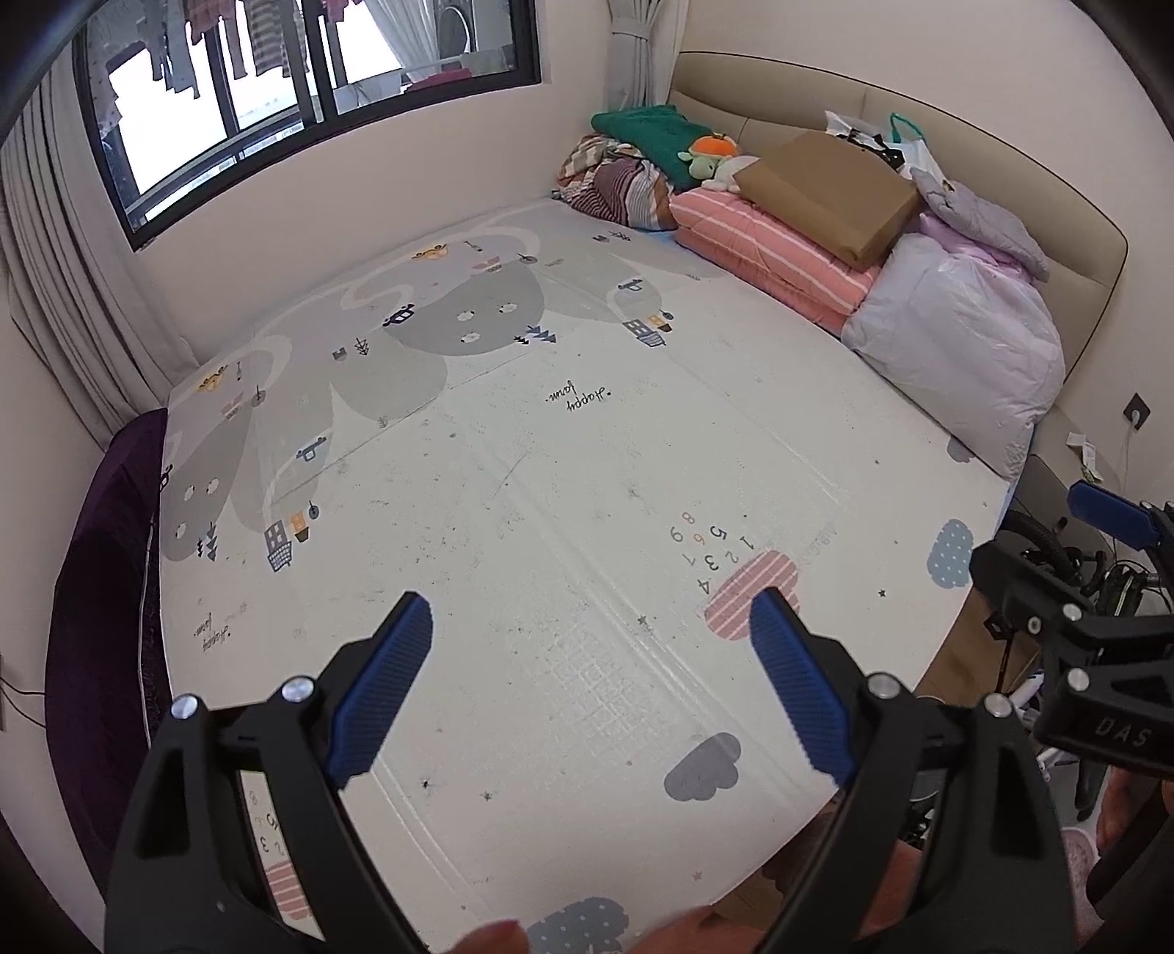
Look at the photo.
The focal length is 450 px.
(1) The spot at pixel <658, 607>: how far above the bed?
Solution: about 0.000 m
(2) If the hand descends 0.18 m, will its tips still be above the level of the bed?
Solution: yes
